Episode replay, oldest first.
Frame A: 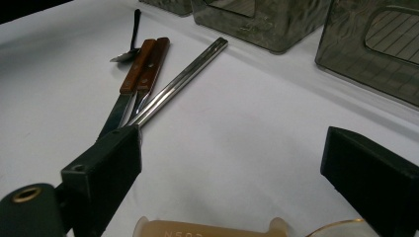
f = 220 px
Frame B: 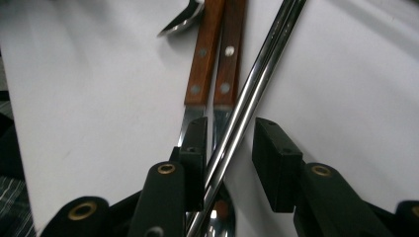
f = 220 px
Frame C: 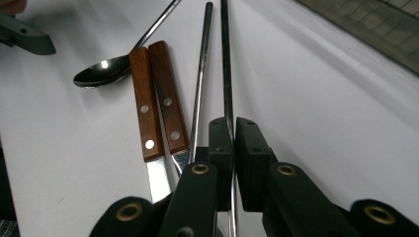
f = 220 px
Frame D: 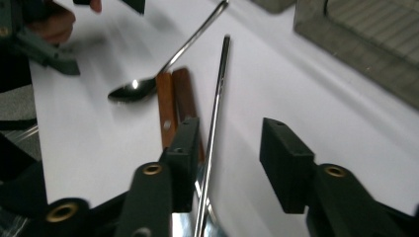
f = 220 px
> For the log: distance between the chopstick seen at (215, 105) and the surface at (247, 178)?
Best guess: 67 mm.
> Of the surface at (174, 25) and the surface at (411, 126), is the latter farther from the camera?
No
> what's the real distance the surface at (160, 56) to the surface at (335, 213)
The distance is about 224 mm.
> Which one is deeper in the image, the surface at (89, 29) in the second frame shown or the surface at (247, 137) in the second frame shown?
The more distant is the surface at (89, 29) in the second frame shown.
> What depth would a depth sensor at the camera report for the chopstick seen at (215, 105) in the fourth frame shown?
Maybe 187 mm.
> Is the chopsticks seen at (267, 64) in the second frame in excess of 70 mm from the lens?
Yes
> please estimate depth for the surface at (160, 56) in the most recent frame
About 237 mm from the camera.
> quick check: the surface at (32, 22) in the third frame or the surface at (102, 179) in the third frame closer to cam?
The surface at (102, 179) in the third frame sits closer.
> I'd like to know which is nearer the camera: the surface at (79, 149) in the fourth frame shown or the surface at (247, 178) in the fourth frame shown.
The surface at (247, 178) in the fourth frame shown, it seems.
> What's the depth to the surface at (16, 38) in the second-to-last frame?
The surface at (16, 38) in the second-to-last frame sits about 137 mm away.
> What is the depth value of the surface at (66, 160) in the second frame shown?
It's roughly 143 mm from the lens.
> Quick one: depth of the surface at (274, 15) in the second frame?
It's roughly 152 mm from the lens.
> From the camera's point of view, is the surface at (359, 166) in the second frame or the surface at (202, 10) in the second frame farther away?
The surface at (202, 10) in the second frame, it's more distant.
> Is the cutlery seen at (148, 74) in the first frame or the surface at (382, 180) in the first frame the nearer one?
The surface at (382, 180) in the first frame, it seems.
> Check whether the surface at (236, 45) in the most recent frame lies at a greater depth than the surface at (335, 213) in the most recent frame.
Yes
